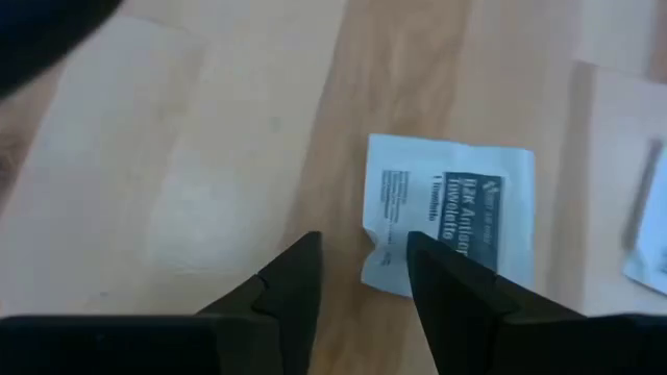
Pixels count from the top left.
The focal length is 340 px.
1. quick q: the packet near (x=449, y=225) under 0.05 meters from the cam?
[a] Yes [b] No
[b] No
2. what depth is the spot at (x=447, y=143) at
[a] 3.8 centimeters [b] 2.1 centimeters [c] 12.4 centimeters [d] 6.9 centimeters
[c] 12.4 centimeters
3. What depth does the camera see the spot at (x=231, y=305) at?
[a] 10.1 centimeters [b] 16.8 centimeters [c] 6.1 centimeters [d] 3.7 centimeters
[c] 6.1 centimeters
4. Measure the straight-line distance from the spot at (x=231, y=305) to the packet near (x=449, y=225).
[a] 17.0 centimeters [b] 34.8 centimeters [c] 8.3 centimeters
[c] 8.3 centimeters
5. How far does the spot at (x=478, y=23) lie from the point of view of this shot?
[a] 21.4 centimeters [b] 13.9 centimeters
[b] 13.9 centimeters
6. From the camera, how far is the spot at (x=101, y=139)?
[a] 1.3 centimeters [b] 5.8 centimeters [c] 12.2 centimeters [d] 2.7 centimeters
[c] 12.2 centimeters
